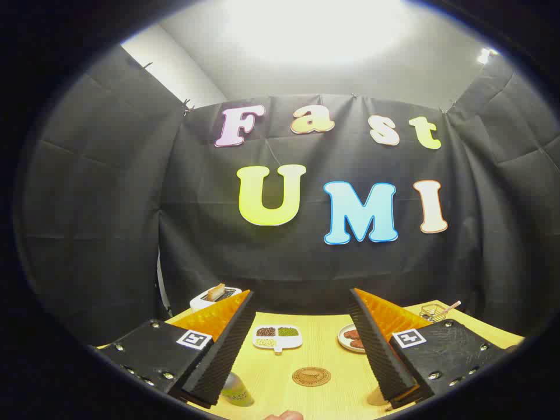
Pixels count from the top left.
Operator: what is distance of the spot at (187, 322) to the camera
I need it in centimeters.
Robot: 8.6 cm
Operator: Does the spot at (335, 166) lie farther from the camera than the spot at (214, 120)? Reply YES or NO.
Robot: NO
Operator: i need the depth for the spot at (164, 132)
I need it in centimeters.
Robot: 89.4 cm
Operator: is the spot at (253, 326) closer than 82 cm to the camera
Reply YES or NO.
Robot: YES
Operator: If you stretched a string from the spot at (161, 221) straight to the spot at (335, 166), how long would it be, in centimeters?
Robot: 92.0 cm
Operator: What distance is the spot at (161, 221) from the camera at, in centimeters?
Robot: 86.5 cm
Operator: I'm wondering how far the spot at (450, 295) is from the spot at (253, 326). I need it in centimeters.
Robot: 99.3 cm
Operator: Is the gap between the camera and the spot at (450, 295) smaller than 31 cm? Reply YES or NO.
Robot: NO
